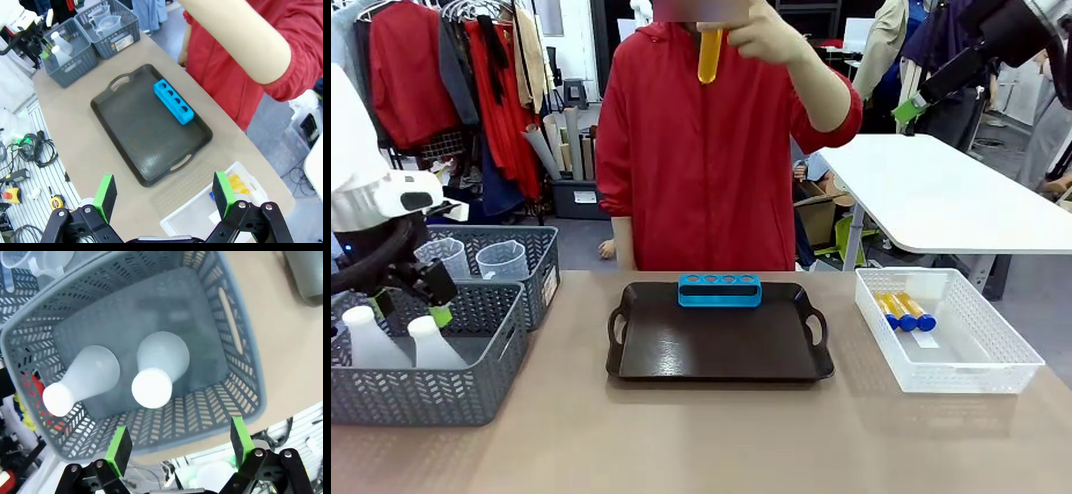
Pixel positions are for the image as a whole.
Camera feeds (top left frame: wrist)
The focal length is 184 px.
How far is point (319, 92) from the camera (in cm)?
144.1
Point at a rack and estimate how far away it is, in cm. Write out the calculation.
Pixel: (173, 102)
Opposite edges: (156, 82), (190, 120)
Size in the image = √((190 − 156)² + (120 − 82)²) = 51 px
True size ≈ 17.7 cm
Distance = focal length × true size / size in the image = 184 × 17.7 / 51 = 63.9 cm
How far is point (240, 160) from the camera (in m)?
0.57
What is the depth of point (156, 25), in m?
1.78
